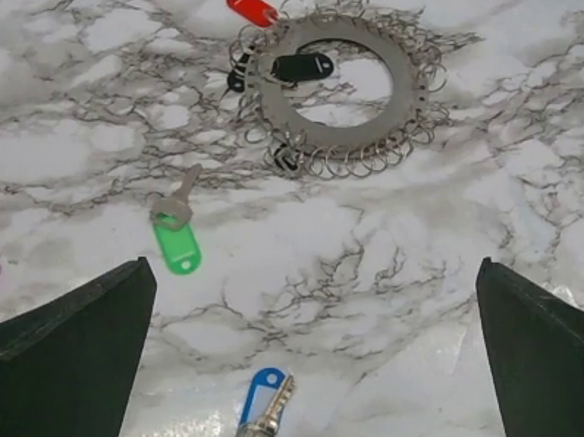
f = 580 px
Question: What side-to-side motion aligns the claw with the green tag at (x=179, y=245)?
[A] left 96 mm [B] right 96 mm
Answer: A

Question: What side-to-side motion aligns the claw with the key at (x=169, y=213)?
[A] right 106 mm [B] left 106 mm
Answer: B

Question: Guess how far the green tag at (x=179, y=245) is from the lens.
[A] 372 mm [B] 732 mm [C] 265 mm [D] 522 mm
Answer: A

